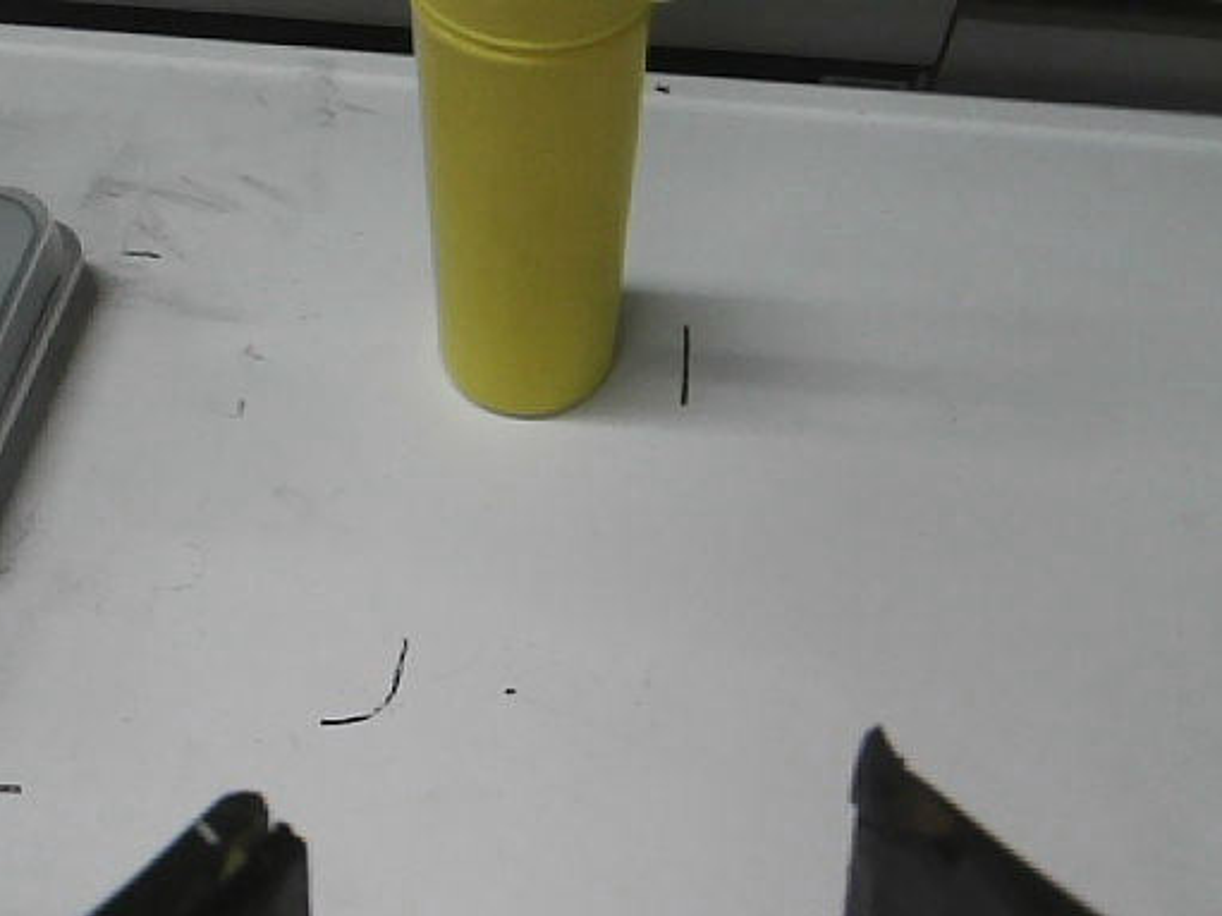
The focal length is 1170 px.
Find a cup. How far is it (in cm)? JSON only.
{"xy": [532, 82], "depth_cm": 28.7}
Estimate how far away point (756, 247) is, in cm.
46.3
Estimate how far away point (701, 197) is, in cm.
47.7
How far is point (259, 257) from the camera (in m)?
0.451
